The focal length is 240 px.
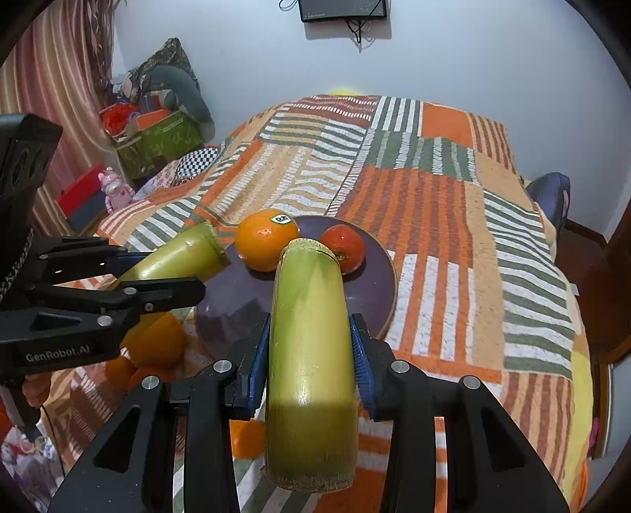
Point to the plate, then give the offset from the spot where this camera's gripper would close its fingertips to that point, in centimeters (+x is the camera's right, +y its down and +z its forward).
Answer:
(370,288), offset (5.4, -1.3, 8.4)

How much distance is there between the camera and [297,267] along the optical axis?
113 millimetres

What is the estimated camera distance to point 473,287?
0.647 ft

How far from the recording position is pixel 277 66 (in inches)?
38.55

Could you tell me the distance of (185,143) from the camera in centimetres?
128.4

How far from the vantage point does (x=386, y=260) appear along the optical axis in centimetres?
22.2

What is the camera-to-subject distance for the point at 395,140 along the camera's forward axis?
39.1 cm

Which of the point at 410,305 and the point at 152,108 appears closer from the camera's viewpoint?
the point at 410,305

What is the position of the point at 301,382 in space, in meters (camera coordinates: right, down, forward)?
(-0.003, 0.042, 0.078)

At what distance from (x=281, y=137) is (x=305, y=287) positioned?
402 millimetres

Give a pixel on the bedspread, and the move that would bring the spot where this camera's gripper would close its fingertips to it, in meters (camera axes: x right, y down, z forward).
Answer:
[434,189], offset (0.183, -0.142, 0.181)

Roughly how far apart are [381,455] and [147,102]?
171.0 cm

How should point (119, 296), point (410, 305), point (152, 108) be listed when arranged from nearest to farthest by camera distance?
point (119, 296)
point (410, 305)
point (152, 108)

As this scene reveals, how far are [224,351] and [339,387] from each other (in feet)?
0.458

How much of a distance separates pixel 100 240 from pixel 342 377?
18.2 centimetres

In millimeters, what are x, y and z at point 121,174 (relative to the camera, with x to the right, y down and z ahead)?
(-1285, -600, 1233)

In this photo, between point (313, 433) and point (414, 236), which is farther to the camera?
point (414, 236)

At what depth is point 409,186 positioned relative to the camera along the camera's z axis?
0.322 metres

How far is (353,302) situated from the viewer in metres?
0.213
